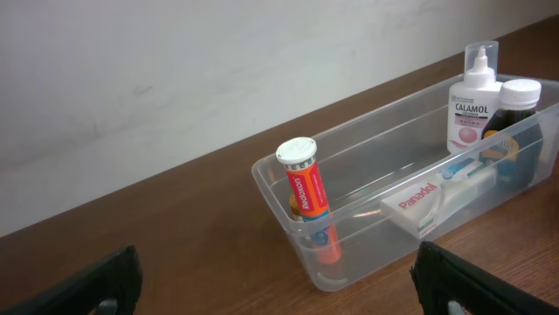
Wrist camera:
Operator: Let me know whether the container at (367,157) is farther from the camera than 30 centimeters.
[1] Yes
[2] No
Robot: [1] Yes
